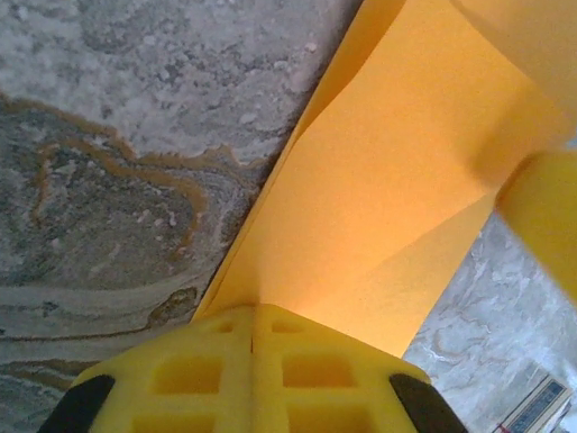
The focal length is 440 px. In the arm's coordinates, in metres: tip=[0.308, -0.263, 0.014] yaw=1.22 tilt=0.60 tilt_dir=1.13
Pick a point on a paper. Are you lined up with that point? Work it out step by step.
Paper: at (417, 129)
Where the gripper would land if it went straight down: (248, 329)
Offset right in the picture: about 0.041 m
Offset up in the picture: about 0.036 m
Picture right, in the arm's axes = (cos(yaw), sin(yaw)) = (cos(1.22), sin(1.22)) = (0.344, 0.939)
Picture up, in the arm's axes = (-sin(yaw), cos(yaw)) = (-0.939, 0.344)
Move = offset right * picture right + offset up * picture up = 0.041 * (0.344, 0.939) + 0.036 * (-0.939, 0.344) = (-0.020, 0.051) m
New position = tip + move = (0.308, -0.263) + (-0.020, 0.051) = (0.288, -0.212) m
Distance to move = sqrt((-0.020)^2 + 0.051^2) = 0.055 m
Lined up (within 0.02 m)? 0.055 >= 0.02, so no
